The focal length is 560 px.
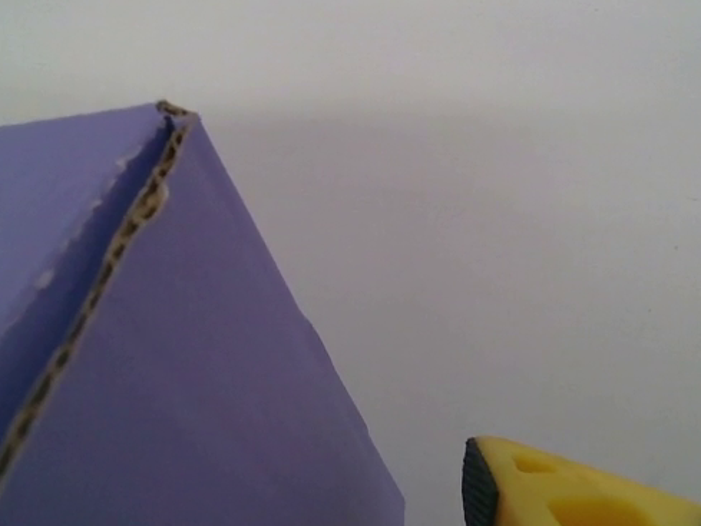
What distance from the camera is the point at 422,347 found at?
0.711 feet

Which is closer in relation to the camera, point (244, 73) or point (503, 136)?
point (503, 136)

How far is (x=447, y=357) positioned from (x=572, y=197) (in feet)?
0.28

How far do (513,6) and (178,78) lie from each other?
0.18m

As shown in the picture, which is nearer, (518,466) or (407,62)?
(518,466)

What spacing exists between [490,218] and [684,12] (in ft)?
0.48

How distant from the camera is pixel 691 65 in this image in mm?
250

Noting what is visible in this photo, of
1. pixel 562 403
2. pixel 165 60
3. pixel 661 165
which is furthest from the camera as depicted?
pixel 165 60

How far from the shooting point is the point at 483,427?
0.20 m

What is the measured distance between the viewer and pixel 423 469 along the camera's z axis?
7.84 inches

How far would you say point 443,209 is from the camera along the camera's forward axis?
9.41 inches

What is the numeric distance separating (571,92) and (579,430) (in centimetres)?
15.1

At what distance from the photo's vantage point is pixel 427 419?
20.6 cm

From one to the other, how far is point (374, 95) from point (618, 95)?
11.2 centimetres

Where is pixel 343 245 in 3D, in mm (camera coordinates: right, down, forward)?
(-3, -7, 239)

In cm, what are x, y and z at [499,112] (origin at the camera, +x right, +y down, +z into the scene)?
(6.9, -6.9, 25.5)

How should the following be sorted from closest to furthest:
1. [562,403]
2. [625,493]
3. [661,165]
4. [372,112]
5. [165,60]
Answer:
[625,493] → [562,403] → [661,165] → [372,112] → [165,60]

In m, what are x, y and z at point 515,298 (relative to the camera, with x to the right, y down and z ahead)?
(0.065, 0.014, 0.219)

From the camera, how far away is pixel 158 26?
0.31 meters

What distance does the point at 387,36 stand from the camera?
0.930 feet

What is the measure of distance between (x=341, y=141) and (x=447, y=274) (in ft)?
0.27

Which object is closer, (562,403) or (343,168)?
(562,403)

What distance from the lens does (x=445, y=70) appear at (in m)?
0.27
